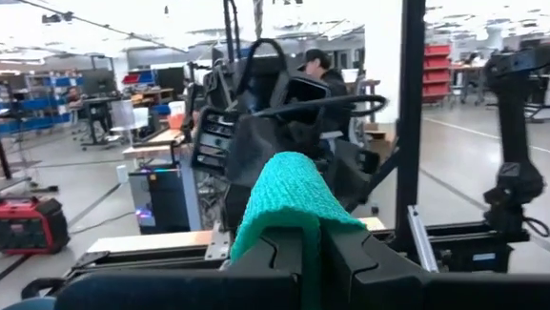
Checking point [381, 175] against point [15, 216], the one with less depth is point [381, 175].
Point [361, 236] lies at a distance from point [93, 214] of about 3240mm.
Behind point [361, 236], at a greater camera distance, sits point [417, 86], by 507mm.
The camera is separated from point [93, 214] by 2797mm.
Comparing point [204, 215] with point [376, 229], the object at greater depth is point [204, 215].
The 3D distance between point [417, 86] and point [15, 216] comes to 2680mm.
